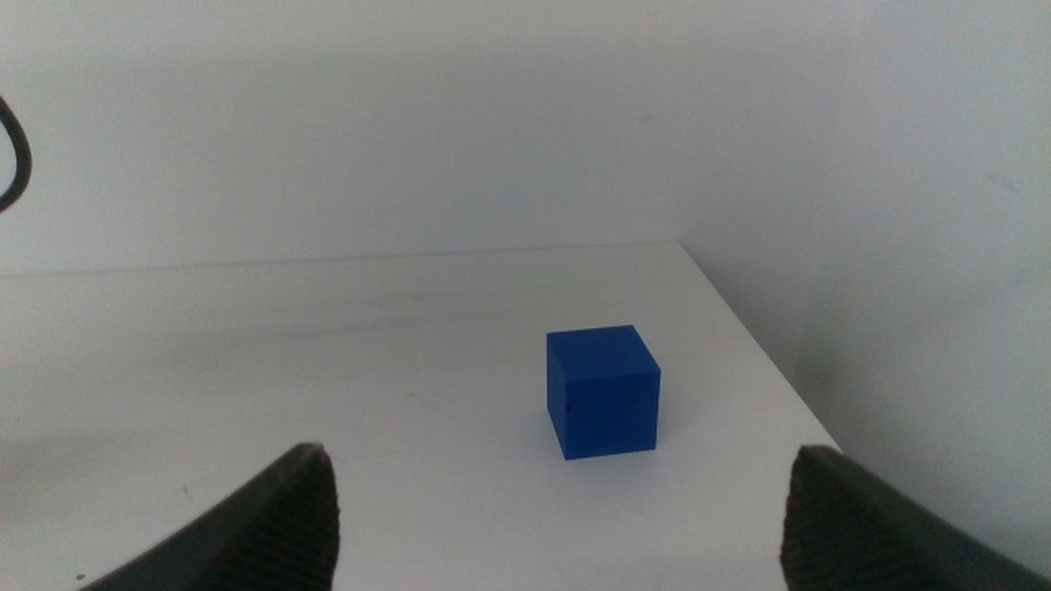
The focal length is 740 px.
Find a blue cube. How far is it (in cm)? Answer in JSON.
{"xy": [603, 371], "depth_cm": 38.3}
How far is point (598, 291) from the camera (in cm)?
59.3
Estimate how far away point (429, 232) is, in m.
0.65
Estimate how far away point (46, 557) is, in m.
0.34
